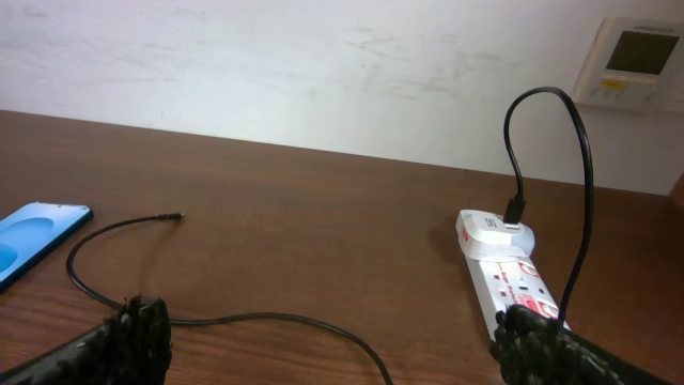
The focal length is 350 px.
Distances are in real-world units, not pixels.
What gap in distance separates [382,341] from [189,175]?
361mm

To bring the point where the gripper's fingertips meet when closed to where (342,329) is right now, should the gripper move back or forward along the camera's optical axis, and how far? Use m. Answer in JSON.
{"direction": "forward", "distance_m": 0.201}

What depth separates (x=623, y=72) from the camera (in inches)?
20.54

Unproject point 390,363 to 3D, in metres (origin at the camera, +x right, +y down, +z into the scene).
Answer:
(0.041, 0.136, 0.275)

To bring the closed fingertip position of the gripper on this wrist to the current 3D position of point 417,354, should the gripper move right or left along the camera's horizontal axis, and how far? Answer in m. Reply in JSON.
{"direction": "right", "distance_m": 0.065}

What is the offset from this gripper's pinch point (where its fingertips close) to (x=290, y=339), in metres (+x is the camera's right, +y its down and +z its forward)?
(-0.040, 0.086, 0.189)

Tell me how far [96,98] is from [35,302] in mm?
456

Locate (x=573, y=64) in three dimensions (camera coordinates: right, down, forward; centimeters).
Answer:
(36.3, -19.6, 53.2)

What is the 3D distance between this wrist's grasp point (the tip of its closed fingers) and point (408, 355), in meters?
0.220

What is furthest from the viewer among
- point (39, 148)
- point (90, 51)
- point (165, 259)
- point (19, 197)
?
point (90, 51)

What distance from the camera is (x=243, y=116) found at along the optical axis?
61.3 cm

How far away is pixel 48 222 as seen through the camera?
0.364 meters

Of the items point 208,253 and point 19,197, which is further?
point 19,197

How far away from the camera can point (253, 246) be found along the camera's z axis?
0.380 meters

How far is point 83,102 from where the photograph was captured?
62.2 centimetres

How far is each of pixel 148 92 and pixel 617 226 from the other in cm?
78.3

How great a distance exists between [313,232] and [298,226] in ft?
0.074

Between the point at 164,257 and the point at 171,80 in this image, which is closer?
the point at 164,257

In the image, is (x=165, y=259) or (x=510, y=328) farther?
(x=165, y=259)

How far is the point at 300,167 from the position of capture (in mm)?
566

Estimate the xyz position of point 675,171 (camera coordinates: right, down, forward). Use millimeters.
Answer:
(587, -34, 599)

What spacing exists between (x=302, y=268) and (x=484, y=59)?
430mm

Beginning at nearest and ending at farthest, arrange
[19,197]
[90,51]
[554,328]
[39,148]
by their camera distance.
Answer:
[554,328], [19,197], [39,148], [90,51]

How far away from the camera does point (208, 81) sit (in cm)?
58.8

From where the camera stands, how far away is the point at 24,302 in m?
0.288

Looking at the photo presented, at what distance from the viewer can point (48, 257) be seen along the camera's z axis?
1.095 ft

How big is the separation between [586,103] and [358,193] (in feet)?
1.294
